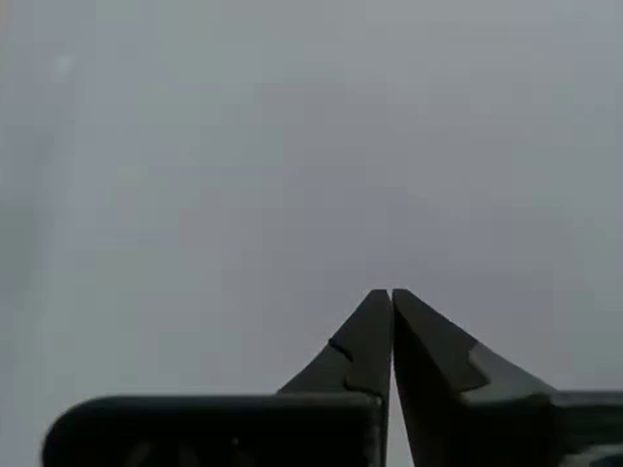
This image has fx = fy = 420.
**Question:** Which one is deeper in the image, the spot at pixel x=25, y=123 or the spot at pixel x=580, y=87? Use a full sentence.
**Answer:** Of the spot at pixel x=580, y=87 and the spot at pixel x=25, y=123, the one farther from the camera is the spot at pixel x=25, y=123.

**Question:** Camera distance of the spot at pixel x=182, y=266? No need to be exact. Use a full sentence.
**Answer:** In camera coordinates, the spot at pixel x=182, y=266 has a depth of 21 centimetres.

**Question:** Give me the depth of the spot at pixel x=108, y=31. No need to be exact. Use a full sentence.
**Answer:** The spot at pixel x=108, y=31 is at a depth of 22 centimetres.

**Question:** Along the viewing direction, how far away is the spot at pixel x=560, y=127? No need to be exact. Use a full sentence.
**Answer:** The z-distance from the camera to the spot at pixel x=560, y=127 is 18 centimetres.

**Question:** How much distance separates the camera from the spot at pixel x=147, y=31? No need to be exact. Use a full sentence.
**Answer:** The estimated depth of the spot at pixel x=147, y=31 from the camera is 22 centimetres.

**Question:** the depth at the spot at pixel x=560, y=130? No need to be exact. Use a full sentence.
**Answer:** The range from the camera to the spot at pixel x=560, y=130 is 18 centimetres.

